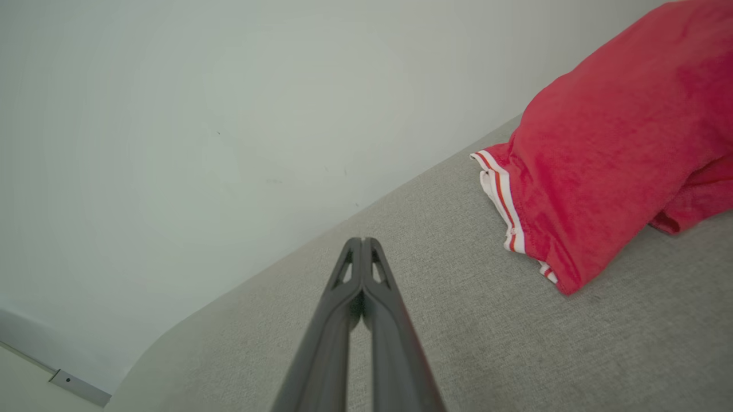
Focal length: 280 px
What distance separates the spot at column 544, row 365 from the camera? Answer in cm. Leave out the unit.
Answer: 15.4
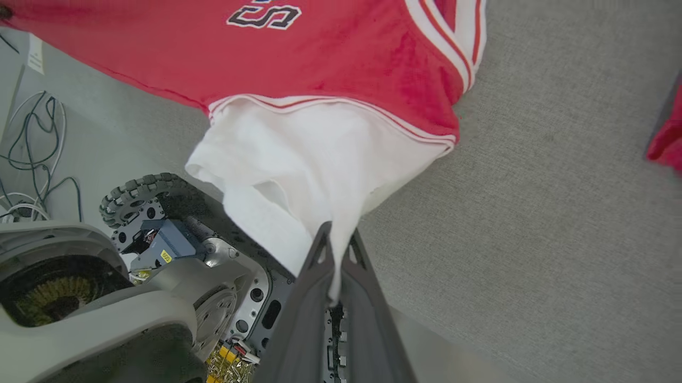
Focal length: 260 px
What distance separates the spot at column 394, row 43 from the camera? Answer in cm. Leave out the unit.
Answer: 18.0
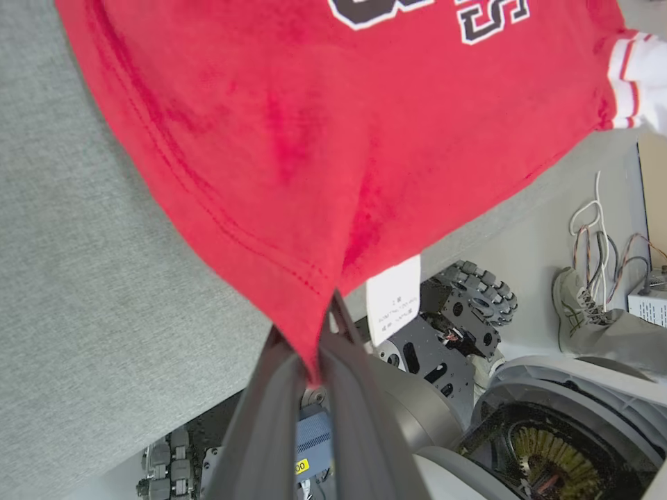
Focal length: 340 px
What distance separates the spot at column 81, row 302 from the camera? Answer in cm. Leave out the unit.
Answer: 13.3
